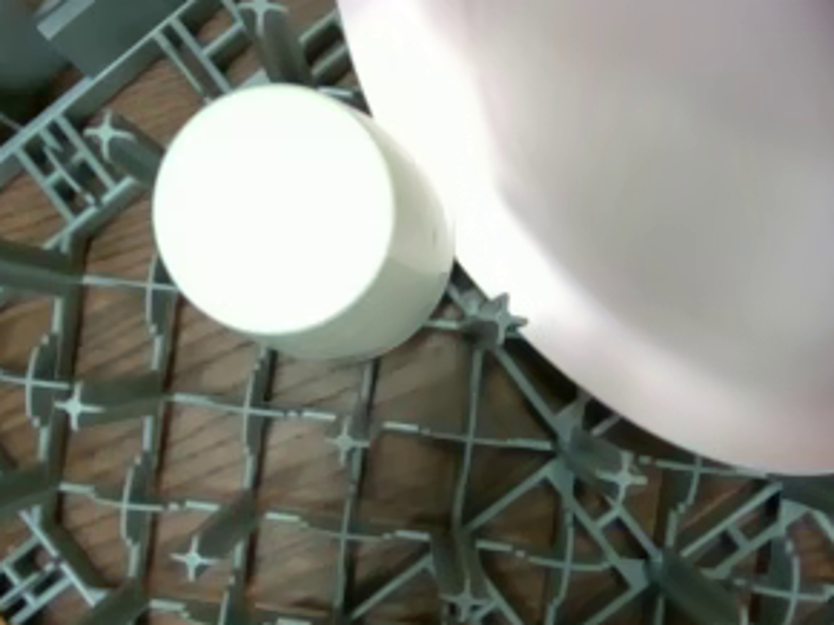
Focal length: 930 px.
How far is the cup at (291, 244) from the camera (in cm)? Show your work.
Physical span: about 5.5 cm
Opposite edges: (241, 332), (365, 116)
Span in the image = sqrt((365 - 241)^2 + (332 - 116)^2) = 249 px
Depth = focal length * physical span / span in the image = 930 * 5.5 / 249 = 20.5 cm
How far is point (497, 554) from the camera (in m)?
0.337
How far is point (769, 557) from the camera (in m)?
0.329
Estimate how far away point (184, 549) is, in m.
0.345
